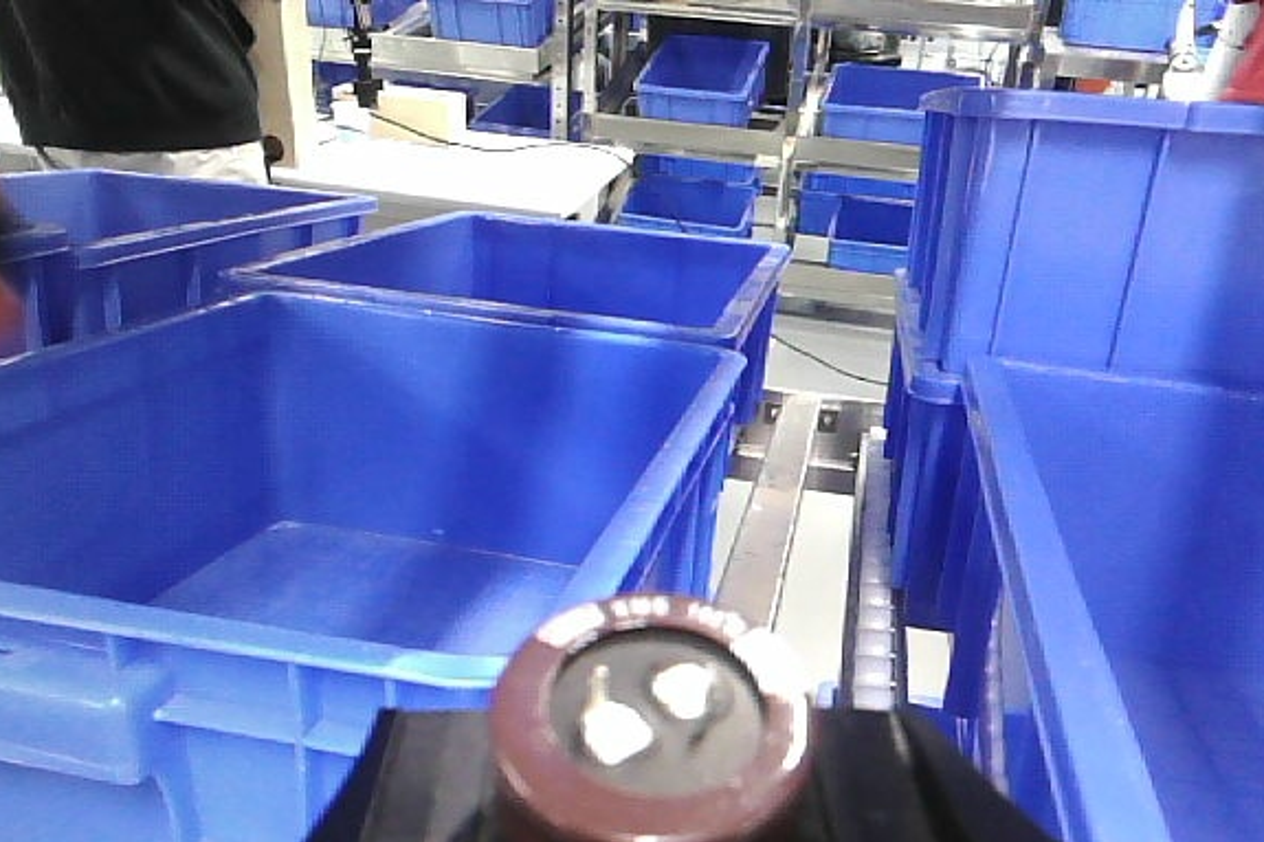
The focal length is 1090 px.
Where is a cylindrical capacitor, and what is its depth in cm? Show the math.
Position in the image: (649, 719)
Endpoints: (500, 825), (794, 825)
Apparent size = 794 - 500 = 294 px
Actual size ≈ 2.4 cm
Distance = focal length × actual size / apparent size = 1090 × 2.4 / 294 = 8.9 cm
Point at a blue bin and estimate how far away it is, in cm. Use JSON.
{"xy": [242, 526], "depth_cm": 69.7}
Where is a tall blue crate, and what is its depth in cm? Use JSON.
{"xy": [658, 284], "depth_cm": 109.4}
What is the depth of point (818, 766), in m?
0.100
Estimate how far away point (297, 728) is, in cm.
28.9
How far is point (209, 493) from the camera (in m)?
0.658
